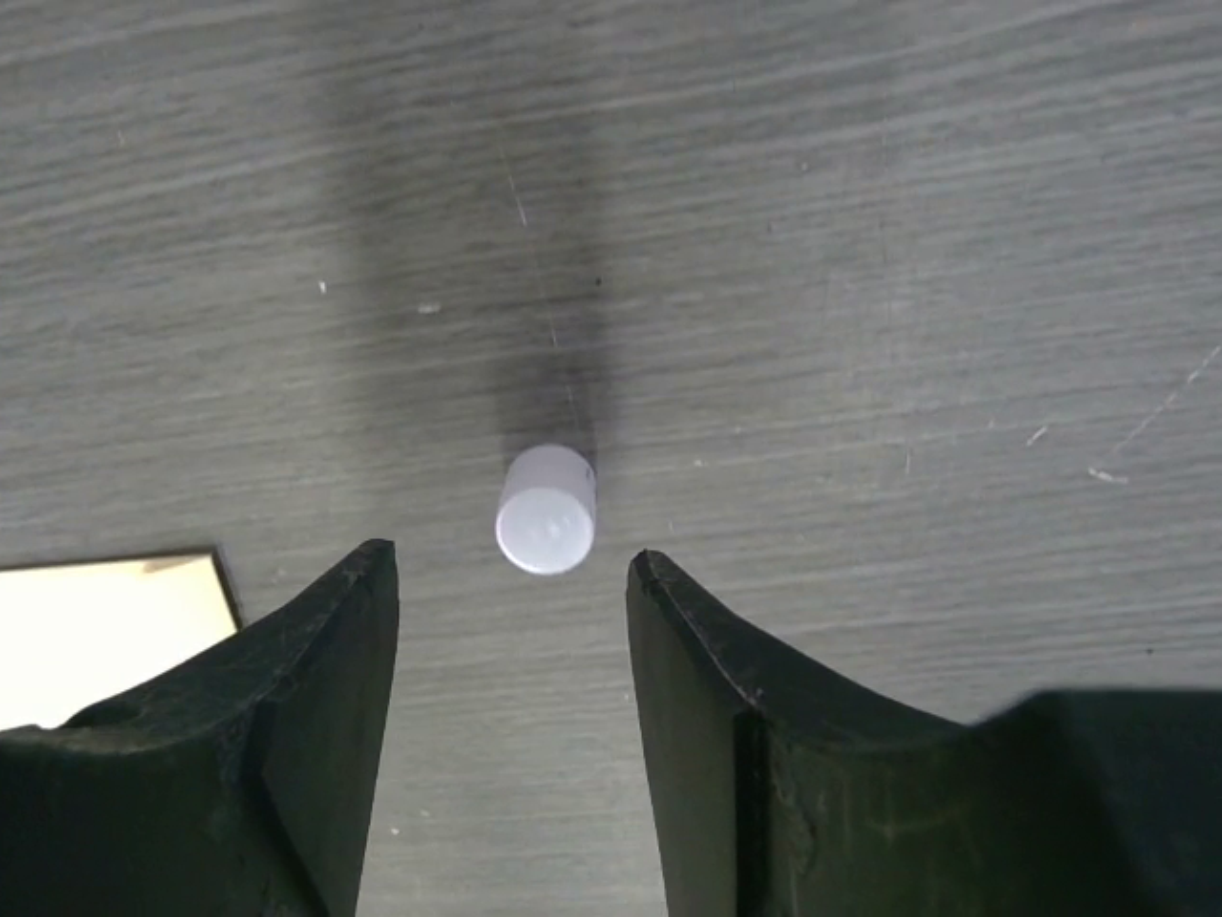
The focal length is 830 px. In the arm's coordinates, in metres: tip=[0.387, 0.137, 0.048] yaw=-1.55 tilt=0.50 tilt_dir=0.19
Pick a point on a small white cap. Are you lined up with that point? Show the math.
Small white cap: at (545, 514)
Going straight down, the gripper lands at: (517, 535)
Gap right in the picture: about 0.005 m
Gap up in the picture: about 0.005 m
Picture right, in the arm's axes = (cos(yaw), sin(yaw)) = (cos(-1.55), sin(-1.55)) = (0.021, -1.000)
Picture up, in the arm's axes = (-sin(yaw), cos(yaw)) = (1.000, 0.021)
Move = gap right * picture right + gap up * picture up = 0.005 * (0.021, -1.000) + 0.005 * (1.000, 0.021) = (0.005, -0.005) m
Target = tip + move = (0.387, 0.137) + (0.005, -0.005) = (0.392, 0.132) m
Distance to move = sqrt(0.005^2 + (-0.005)^2) = 0.007 m
Lined up (within 0.02 m)? 0.007 < 0.02, so yes
